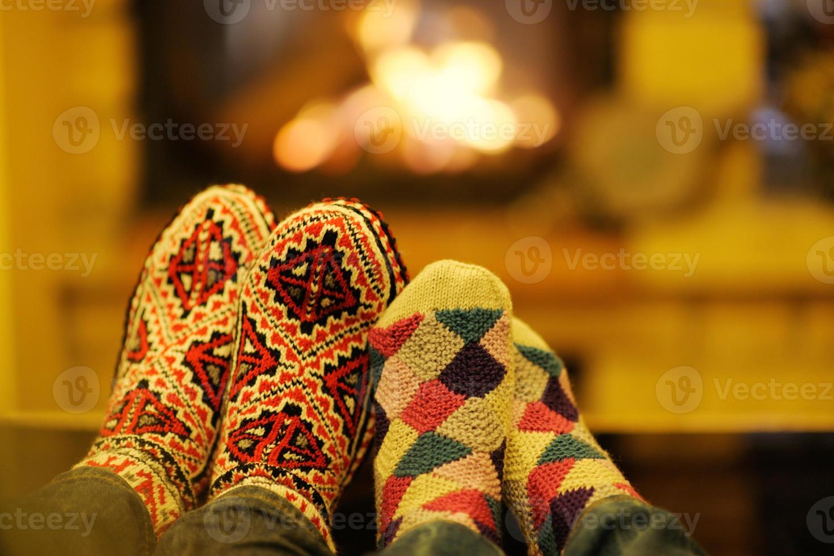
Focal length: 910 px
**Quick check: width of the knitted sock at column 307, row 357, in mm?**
104 millimeters

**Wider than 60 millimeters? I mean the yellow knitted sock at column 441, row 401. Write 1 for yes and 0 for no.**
1

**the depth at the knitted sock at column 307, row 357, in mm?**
719 millimeters

